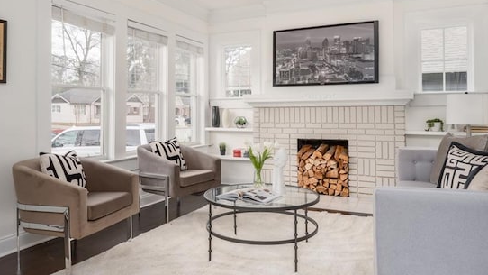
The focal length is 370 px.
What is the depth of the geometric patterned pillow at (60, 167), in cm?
292.2
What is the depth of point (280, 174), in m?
2.98
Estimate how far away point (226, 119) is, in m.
5.75
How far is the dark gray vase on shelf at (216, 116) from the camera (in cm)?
575.8
